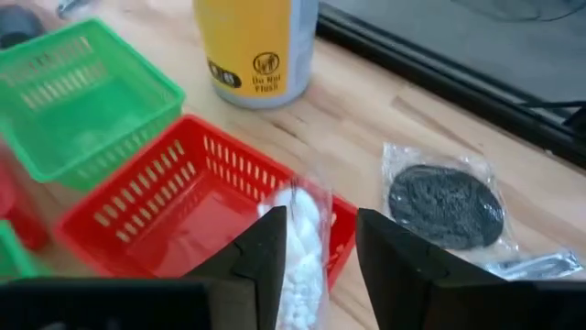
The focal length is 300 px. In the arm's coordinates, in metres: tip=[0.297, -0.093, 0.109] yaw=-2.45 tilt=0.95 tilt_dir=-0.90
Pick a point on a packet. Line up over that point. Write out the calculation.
Packet: pixel (320, 247)
Spot straight below the gripper: (311, 257)
Error right in the image ≈ 0.005 m
Error up in the image ≈ 0.006 m
Image right, in the arm's axes = (cos(yaw), sin(yaw)) = (cos(-2.45), sin(-2.45)) = (-0.770, -0.638)
Image up, in the arm's axes = (-sin(yaw), cos(yaw)) = (0.638, -0.770)
Move = error right * image right + error up * image up = 0.005 * (-0.770, -0.638) + 0.006 * (0.638, -0.770) = (0.000, -0.008) m
Target = tip + move = (0.297, -0.093) + (0.000, -0.008) = (0.297, -0.101) m
Distance to move = sqrt(0.000^2 + (-0.008)^2) = 0.008 m
Lined up before the move (within 0.02 m)? 0.008 < 0.02, so yes
